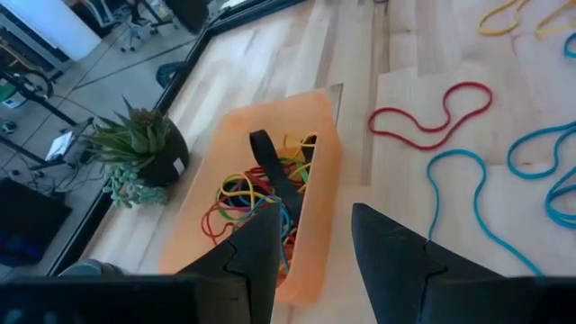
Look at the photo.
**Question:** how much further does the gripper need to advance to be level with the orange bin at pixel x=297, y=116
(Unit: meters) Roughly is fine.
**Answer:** around 0.21 metres

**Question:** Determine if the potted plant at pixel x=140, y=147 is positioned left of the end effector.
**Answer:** yes

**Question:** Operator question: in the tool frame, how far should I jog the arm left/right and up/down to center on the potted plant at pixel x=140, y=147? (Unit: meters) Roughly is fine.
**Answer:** left: 0.19 metres, down: 0.04 metres

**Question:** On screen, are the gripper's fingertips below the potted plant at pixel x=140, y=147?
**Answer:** yes

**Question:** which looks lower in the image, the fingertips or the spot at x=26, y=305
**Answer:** the spot at x=26, y=305

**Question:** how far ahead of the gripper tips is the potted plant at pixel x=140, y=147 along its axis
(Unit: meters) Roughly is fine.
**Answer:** around 0.23 metres

